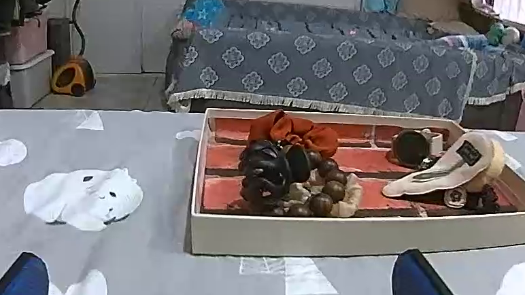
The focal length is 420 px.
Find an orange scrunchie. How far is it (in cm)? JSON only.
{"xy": [276, 127], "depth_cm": 44.2}
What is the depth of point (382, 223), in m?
0.29
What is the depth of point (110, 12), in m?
3.47
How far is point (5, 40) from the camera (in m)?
2.55
